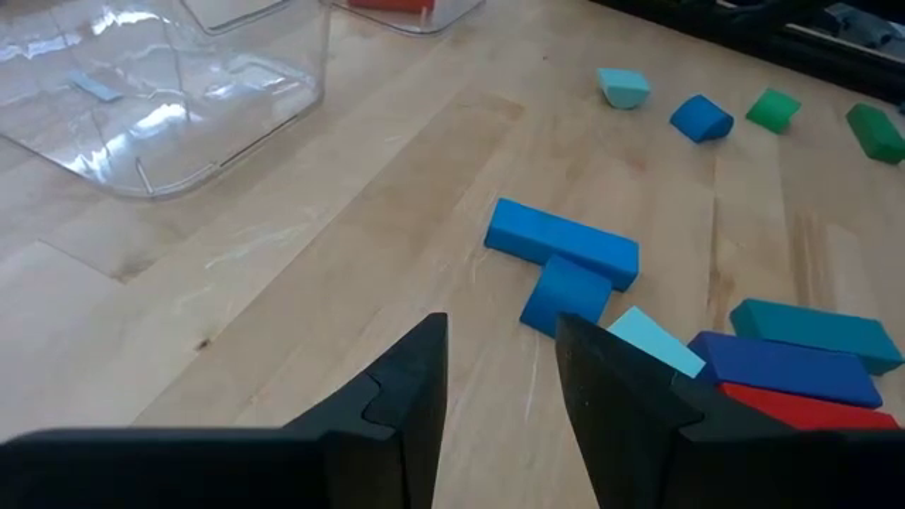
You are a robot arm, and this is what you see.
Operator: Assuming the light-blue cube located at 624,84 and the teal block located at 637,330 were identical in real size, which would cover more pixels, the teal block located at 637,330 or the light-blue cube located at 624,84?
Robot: the teal block
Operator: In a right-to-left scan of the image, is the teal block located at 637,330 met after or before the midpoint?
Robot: before
